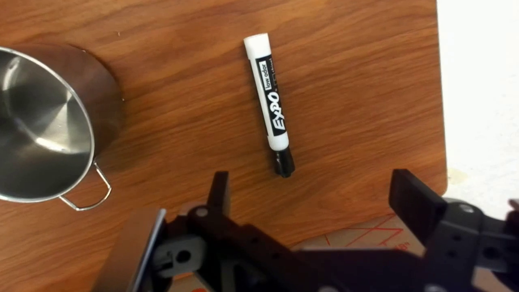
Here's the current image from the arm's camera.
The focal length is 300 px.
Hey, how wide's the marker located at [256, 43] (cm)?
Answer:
1.6
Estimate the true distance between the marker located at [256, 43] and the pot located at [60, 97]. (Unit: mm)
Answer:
158
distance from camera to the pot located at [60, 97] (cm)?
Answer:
23.1
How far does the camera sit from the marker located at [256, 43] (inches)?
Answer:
8.5
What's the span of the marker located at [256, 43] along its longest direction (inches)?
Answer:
4.7
